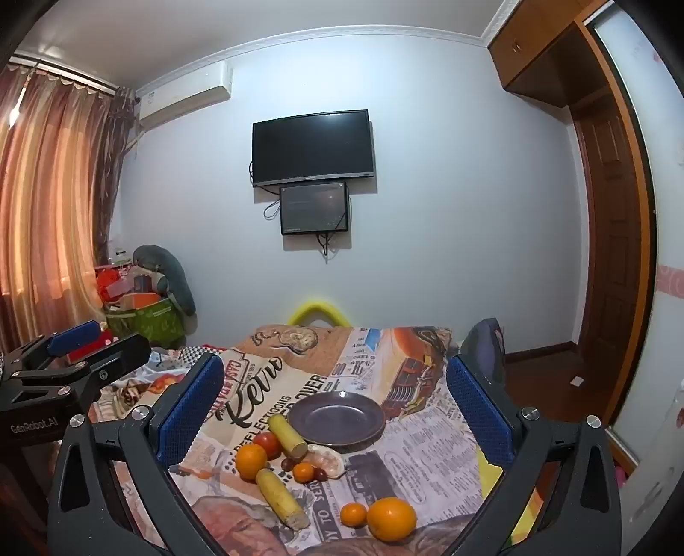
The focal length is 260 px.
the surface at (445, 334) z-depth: 34 inches
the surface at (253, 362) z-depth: 28 inches
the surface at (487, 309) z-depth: 61 inches
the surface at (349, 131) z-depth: 54 inches
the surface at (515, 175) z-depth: 54 inches
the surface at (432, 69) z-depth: 51 inches
